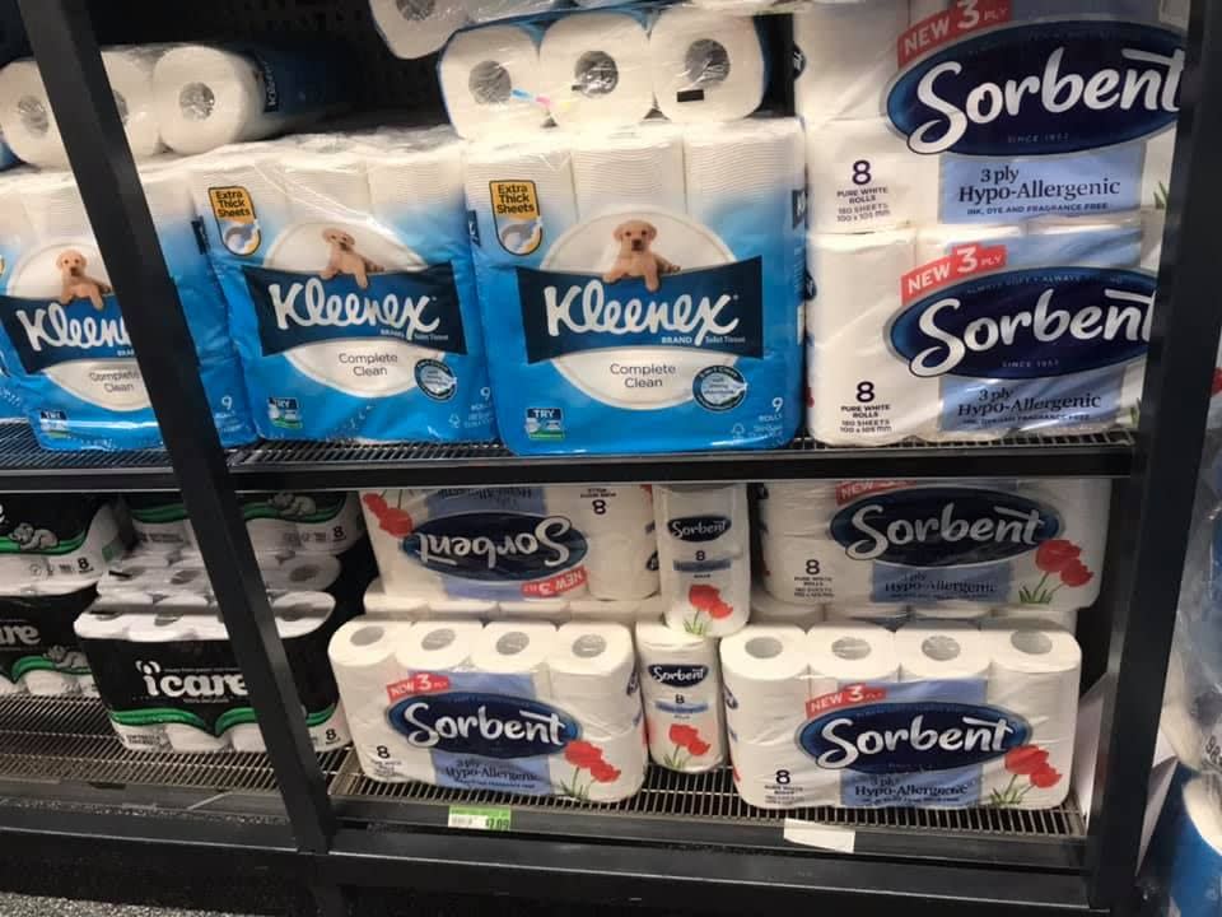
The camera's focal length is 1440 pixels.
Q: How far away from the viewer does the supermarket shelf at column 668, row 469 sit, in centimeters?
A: About 146.9 centimeters
